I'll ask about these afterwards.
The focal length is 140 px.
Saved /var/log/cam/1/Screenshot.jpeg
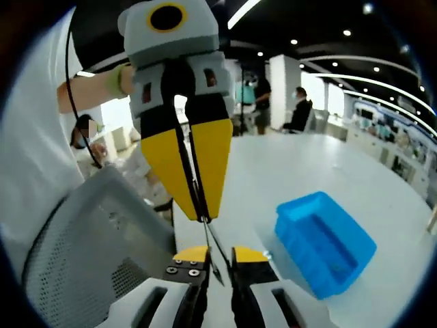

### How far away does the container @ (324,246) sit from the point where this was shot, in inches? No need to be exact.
7

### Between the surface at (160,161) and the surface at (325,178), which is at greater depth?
surface at (325,178)

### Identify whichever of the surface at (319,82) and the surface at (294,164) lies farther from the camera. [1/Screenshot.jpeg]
surface at (319,82)

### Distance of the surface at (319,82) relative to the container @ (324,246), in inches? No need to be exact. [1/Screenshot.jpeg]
215

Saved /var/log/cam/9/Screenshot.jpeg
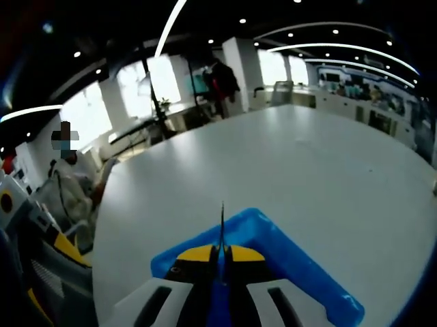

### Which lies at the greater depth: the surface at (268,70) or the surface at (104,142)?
surface at (268,70)

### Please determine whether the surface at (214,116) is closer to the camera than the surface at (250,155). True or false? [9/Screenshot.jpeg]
false

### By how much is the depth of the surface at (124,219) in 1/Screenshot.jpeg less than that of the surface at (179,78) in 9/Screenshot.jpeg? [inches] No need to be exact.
117

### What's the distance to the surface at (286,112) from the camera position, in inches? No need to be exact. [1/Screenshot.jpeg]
127

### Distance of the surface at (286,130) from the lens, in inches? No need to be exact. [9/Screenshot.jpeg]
18

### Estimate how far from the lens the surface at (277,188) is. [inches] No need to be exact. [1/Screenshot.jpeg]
13

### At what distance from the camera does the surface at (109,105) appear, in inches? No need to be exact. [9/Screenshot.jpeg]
102

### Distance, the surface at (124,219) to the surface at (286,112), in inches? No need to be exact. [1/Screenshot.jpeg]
155

